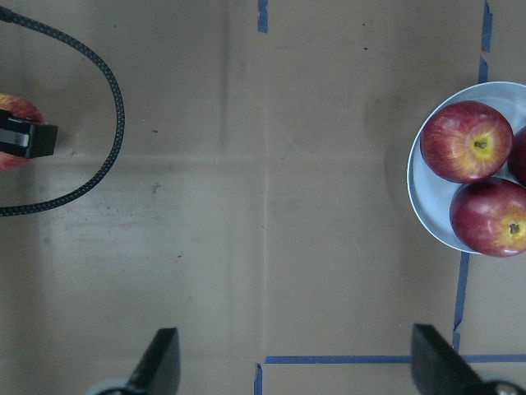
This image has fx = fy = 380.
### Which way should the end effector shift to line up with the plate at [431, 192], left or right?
Right

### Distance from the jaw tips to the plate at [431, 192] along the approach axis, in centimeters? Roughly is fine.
About 26 cm

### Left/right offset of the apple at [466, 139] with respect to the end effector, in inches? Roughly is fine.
7 in to the right

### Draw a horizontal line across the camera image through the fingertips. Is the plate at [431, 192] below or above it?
Above

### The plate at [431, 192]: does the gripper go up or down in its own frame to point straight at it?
Up

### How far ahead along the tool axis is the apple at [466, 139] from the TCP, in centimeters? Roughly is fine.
About 19 cm

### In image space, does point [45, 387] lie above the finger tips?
No

